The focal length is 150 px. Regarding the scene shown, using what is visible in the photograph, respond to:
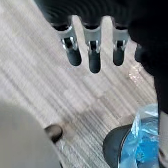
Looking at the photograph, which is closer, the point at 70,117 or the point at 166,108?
the point at 166,108

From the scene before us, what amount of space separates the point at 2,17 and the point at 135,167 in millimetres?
709

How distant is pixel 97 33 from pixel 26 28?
1.996 ft

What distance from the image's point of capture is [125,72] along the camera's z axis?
664 mm

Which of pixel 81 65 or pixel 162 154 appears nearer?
pixel 162 154

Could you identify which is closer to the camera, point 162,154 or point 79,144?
point 162,154

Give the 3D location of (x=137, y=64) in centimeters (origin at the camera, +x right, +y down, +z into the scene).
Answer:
(25.4, -9.6, 68.4)

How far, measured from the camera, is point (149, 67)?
2.25 inches

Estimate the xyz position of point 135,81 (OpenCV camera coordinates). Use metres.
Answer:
(0.238, -0.012, 0.656)

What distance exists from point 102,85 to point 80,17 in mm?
557

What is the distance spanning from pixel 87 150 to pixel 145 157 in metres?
0.224

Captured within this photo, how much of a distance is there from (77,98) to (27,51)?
0.264 m

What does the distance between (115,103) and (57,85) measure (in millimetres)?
245

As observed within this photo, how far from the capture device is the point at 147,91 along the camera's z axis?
64.9cm

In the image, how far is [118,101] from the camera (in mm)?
620

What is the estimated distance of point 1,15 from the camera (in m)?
0.668

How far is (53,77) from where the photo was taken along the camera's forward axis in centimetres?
62.0

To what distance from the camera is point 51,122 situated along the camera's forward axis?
0.570m

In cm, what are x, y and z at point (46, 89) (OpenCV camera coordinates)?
(-14.1, 2.3, 60.3)

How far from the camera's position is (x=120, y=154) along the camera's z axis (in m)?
0.342

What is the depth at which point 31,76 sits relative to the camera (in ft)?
2.007
